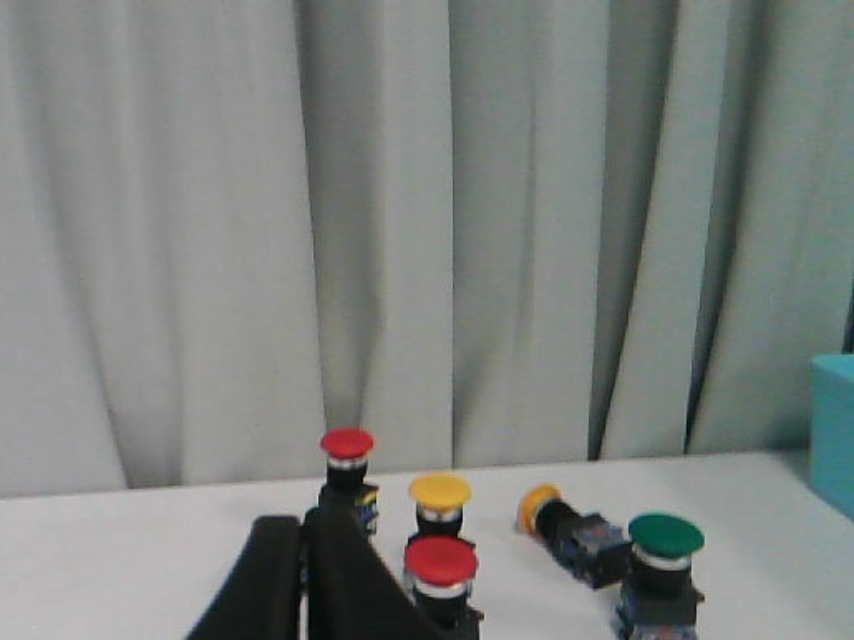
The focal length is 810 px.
the green-capped button at (664, 534) depth: 43.4 cm.
object width the red button at (440, 559): 3.6 cm.
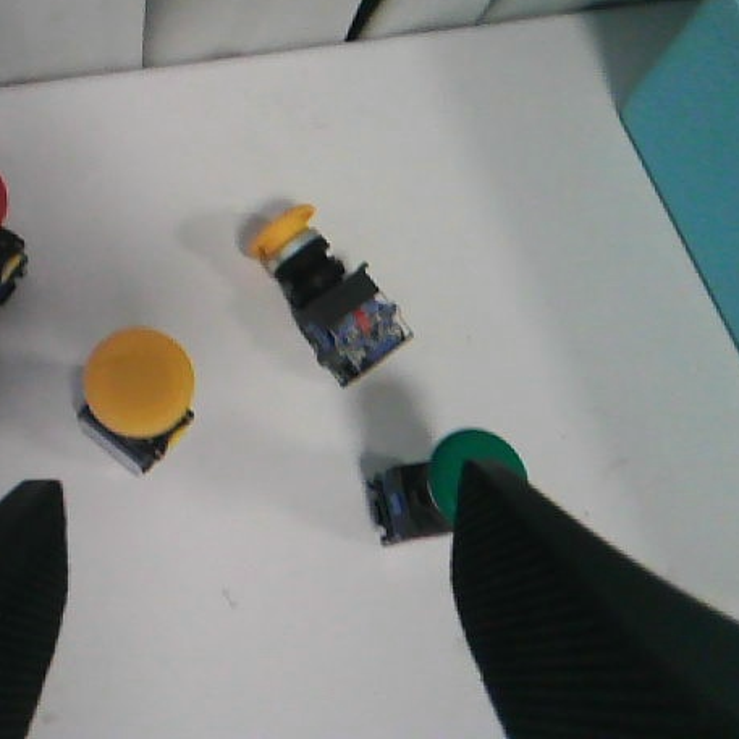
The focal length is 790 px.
the yellow button at (138, 382) depth: 27.9 cm.
object width the yellow button at (138, 382): 3.8 cm.
